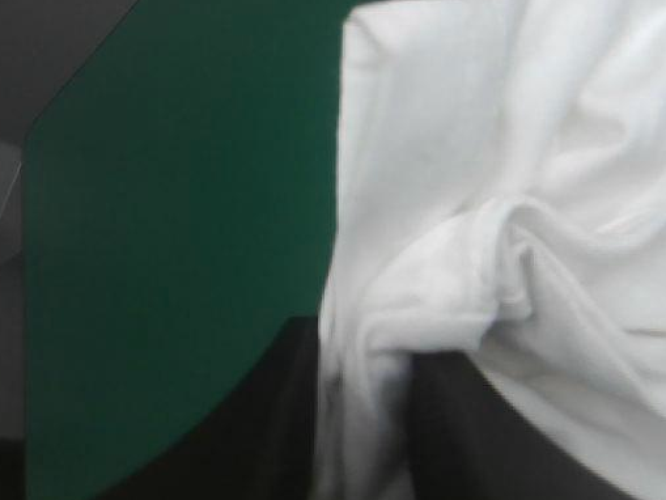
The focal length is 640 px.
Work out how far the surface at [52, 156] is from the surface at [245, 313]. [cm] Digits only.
27.8

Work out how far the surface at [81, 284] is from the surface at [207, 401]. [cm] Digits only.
15.4

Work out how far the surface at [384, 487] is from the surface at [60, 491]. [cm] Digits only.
32.4

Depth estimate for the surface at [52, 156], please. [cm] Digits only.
51.3

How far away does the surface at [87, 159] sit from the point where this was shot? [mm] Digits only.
477

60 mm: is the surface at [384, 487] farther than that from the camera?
Yes.

